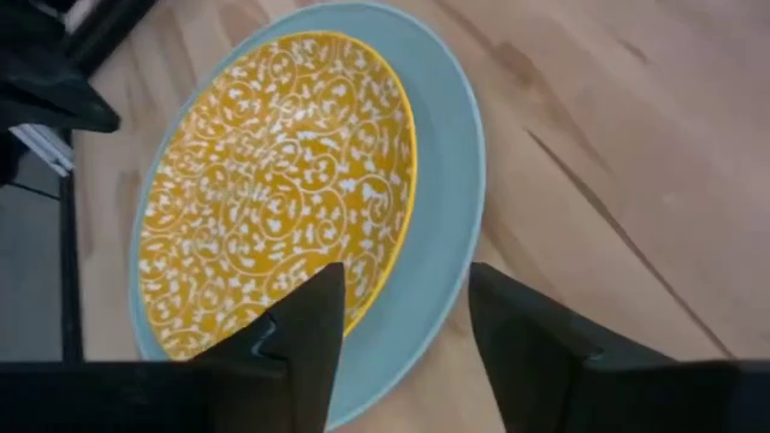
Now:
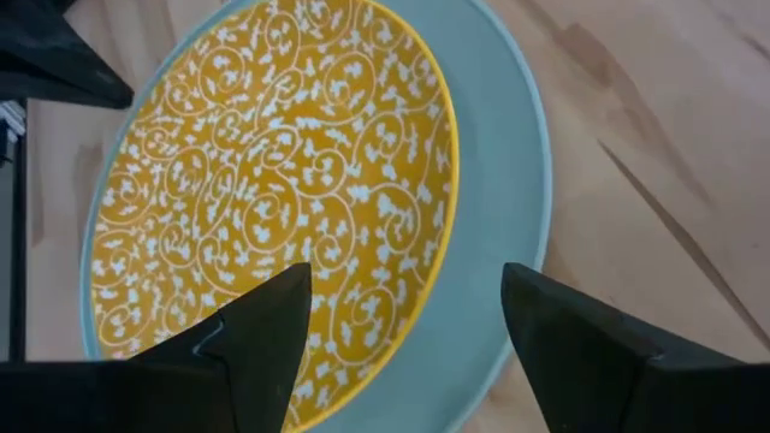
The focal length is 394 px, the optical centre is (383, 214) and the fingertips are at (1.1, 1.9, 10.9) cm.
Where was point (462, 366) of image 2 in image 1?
[426, 300]
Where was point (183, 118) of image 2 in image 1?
[207, 141]
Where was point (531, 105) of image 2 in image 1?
[467, 102]
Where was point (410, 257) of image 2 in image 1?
[386, 227]
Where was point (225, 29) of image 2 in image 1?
[237, 67]
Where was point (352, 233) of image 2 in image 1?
[344, 216]
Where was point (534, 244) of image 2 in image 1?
[475, 201]
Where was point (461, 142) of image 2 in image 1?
[417, 136]
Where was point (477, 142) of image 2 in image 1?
[431, 136]
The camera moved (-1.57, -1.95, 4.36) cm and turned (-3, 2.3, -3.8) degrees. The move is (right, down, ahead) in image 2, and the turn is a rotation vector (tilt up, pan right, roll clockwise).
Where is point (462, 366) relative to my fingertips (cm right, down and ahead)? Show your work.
Same point in image 1: (426, 300)
Lens distortion: small
Without the rotation = (426, 300) rotated by (3, -2.3, 3.8) degrees = (405, 280)
Shift in y = 280 - 366 = -86 px
Pixels from centre = 280 - 214 = 66 px
Depth = (focal length · move down - pixels from centre · move ahead) / shift = (394 · (-1.95) - 66 · 4.36) / (-86) = (-768.3 - 287.76) / (-86) = -1056.06 / (-86) = 12.3 cm
Right of the camera = (x - centre x) · depth / focal length = (462 - 383) · 12.3 / 394 = 2.5 cm
Down from the camera = (y - centre y) · depth / focal length = (366 - 214) · 12.3 / 394 = 4.7 cm
From the fingertips = (right, down, depth) - fingertips = (2.5, 4.7, 12.3) - (1.1, 1.9, 10.9) = (1.4, 2.8, 1.4) cm
Would closing now pinch that exact spot? no
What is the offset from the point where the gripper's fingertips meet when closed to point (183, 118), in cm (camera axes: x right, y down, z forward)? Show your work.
Same point in image 1: (207, 141)
Lens distortion: small
Without the rotation = (207, 141) rotated by (3, -2.3, 3.8) degrees = (192, 105)
Shift in y = 105 - 118 = -13 px
Pixels from centre = 105 - 214 = -109 px
Depth = (focal length · move down - pixels from centre · move ahead) / shift = (394 · (-1.95) - (-109) · 4.36) / (-13) = (-768.3 - (-475.24)) / (-13) = -293.06 / (-13) = 22.5 cm
Right of the camera = (x - centre x) · depth / focal length = (183 - 383) · 22.5 / 394 = -11.4 cm
Down from the camera = (y - centre y) · depth / focal length = (118 - 214) · 22.5 / 394 = -5.5 cm
From the fingertips = (right, down, depth) - fingertips = (-11.4, -5.5, 22.5) - (1.1, 1.9, 10.9) = (-12.5, -7.4, 11.6) cm
Would closing now pinch that exact spot? no
